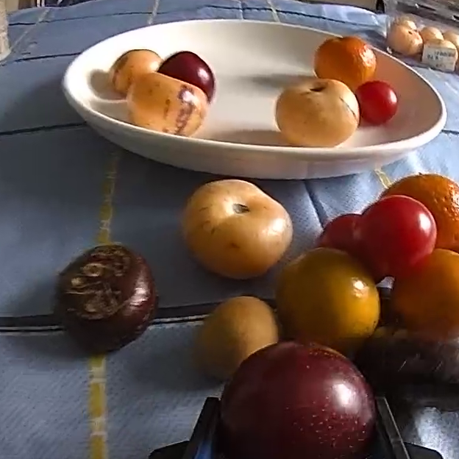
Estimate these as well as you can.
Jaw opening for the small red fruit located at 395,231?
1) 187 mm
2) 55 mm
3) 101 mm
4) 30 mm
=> 4
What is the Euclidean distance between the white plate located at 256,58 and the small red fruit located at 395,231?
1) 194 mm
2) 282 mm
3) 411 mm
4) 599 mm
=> 2
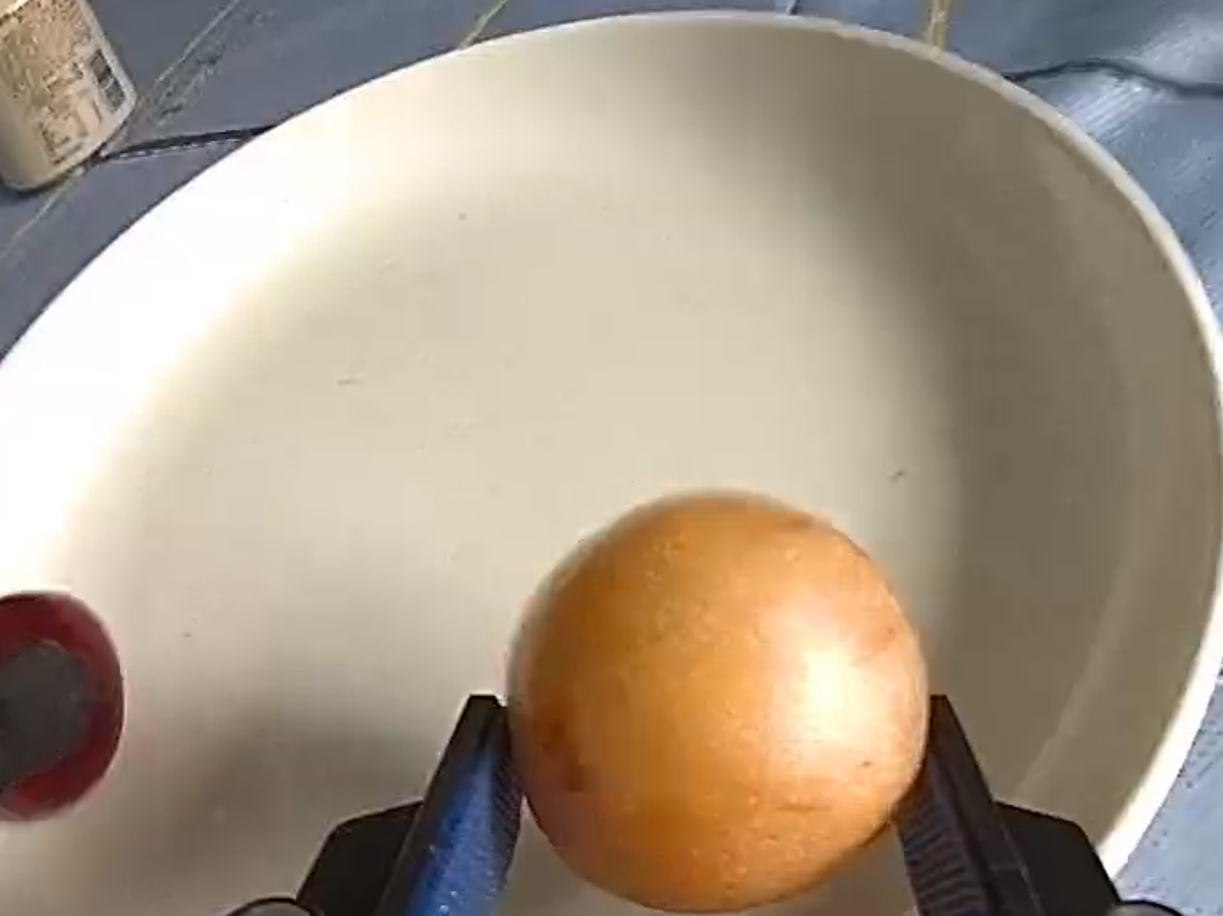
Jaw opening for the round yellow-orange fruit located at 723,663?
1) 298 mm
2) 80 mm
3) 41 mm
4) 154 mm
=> 3
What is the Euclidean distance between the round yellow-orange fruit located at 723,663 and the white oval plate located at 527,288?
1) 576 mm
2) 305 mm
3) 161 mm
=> 3
